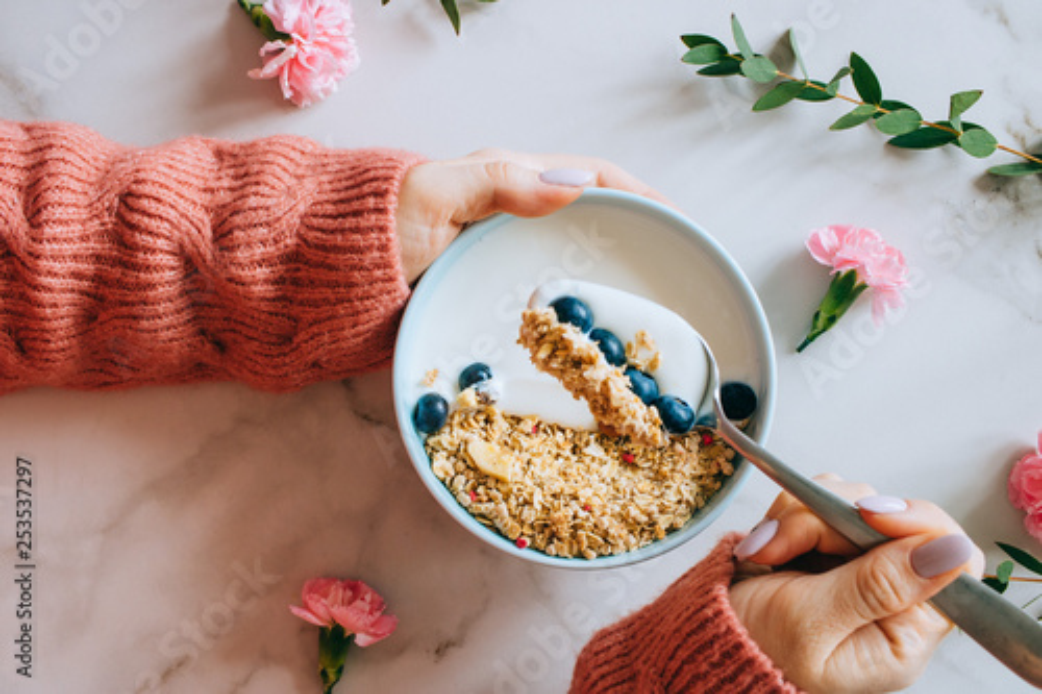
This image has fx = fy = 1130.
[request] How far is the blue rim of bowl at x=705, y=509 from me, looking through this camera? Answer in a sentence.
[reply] The z-distance from the camera to the blue rim of bowl at x=705, y=509 is 0.426 meters.
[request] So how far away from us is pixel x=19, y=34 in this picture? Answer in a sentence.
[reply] The photo places pixel x=19, y=34 at a depth of 0.471 meters.
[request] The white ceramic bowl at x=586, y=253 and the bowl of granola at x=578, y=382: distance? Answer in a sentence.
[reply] The vector from the white ceramic bowl at x=586, y=253 to the bowl of granola at x=578, y=382 has a length of 0.056 meters.
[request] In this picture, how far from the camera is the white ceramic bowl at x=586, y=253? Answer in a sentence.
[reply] Relative to the camera, the white ceramic bowl at x=586, y=253 sits at a depth of 0.443 meters.
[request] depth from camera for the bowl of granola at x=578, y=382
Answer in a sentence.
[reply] The estimated depth of the bowl of granola at x=578, y=382 from the camera is 0.418 meters.
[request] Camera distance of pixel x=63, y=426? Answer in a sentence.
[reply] Pixel x=63, y=426 is at a depth of 0.468 meters.
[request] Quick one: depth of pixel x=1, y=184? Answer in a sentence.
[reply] Looking through the camera, pixel x=1, y=184 is about 0.421 meters away.
